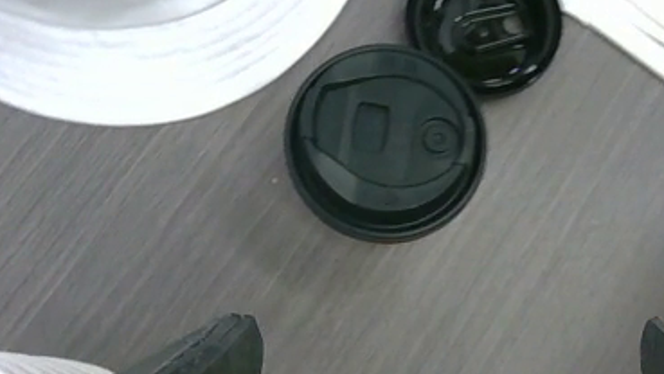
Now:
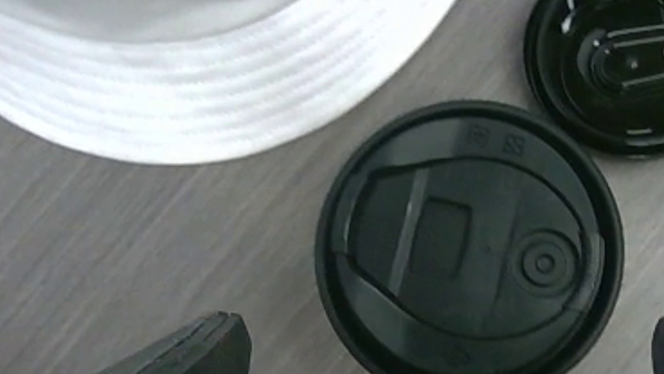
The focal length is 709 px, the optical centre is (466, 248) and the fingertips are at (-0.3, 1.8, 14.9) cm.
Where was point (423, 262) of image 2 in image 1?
[361, 142]
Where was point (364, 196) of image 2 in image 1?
[319, 101]
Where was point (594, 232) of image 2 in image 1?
[467, 116]
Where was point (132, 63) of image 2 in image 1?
[108, 46]
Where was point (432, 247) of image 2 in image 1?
[365, 132]
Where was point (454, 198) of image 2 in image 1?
[377, 102]
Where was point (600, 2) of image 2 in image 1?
out of view
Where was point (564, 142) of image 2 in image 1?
[444, 68]
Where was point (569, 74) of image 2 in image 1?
[440, 41]
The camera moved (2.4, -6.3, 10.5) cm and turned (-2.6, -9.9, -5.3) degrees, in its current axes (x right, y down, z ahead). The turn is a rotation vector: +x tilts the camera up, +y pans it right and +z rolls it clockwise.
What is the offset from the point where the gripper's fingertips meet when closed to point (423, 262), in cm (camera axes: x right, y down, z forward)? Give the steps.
Match in image 1: (361, 142)
Lens distortion: small
Corrected for the turn = (361, 142) rotated by (2.6, 9.9, 5.3) degrees = (495, 106)
Disparity in y = 106 - 262 = -156 px
Pixels from centre = 106 - 248 = -142 px
Depth = (focal length * move down - pixels from centre * move ahead) / disparity = (709 * (-6.3) - (-142) * 10.5) / (-156) = (-4466.7 - (-1491)) / (-156) = -2975.7 / (-156) = 19.1 cm
Right of the camera = (x - centre x) * depth / focal length = (423 - 466) * 19.1 / 709 = -1.2 cm
Down from the camera = (y - centre y) * depth / focal length = (262 - 248) * 19.1 / 709 = 0.4 cm
Offset = (right, down, depth) - fingertips = (-1.2, 0.4, 19.1) - (-0.3, 1.8, 14.9) = (-0.9, -1.4, 4.2) cm
Between the fingers? no
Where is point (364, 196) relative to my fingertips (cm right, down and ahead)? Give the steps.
Match in image 1: (319, 101)
Lens distortion: small
Corrected for the turn = (319, 101) rotated by (2.6, 9.9, 5.3) degrees = (458, 63)
Disparity in y = 63 - 196 = -133 px
Pixels from centre = 63 - 248 = -185 px
Depth = (focal length * move down - pixels from centre * move ahead) / disparity = (709 * (-6.3) - (-185) * 10.5) / (-133) = (-4466.7 - (-1942.5)) / (-133) = -2524.2 / (-133) = 19.0 cm
Right of the camera = (x - centre x) * depth / focal length = (364 - 466) * 19.0 / 709 = -2.7 cm
Down from the camera = (y - centre y) * depth / focal length = (196 - 248) * 19.0 / 709 = -1.4 cm
Offset = (right, down, depth) - fingertips = (-2.7, -1.4, 19.0) - (-0.3, 1.8, 14.9) = (-2.4, -3.2, 4.1) cm
Between the fingers? no
